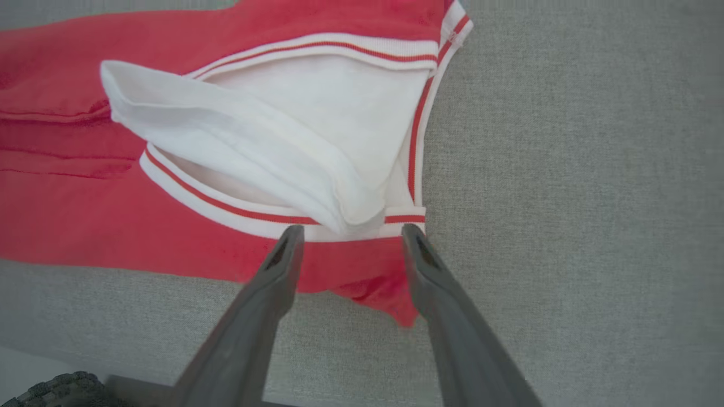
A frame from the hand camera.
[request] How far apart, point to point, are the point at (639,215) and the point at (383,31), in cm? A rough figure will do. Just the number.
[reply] 16
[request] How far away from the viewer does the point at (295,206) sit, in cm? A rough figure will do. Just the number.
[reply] 13
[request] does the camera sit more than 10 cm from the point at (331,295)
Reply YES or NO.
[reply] YES
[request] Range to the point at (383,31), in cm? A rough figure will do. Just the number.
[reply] 13
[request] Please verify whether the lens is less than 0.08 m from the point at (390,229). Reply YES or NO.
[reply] NO
